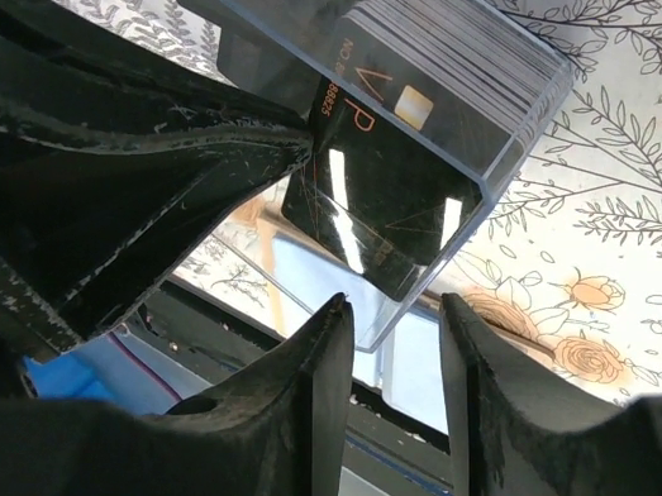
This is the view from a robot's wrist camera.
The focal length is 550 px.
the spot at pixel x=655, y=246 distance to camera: 6.4 inches
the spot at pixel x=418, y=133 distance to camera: 5.1 inches
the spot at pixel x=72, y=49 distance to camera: 4.0 inches
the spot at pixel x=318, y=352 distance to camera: 4.0 inches
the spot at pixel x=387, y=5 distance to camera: 5.4 inches
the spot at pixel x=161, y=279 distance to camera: 5.8 inches
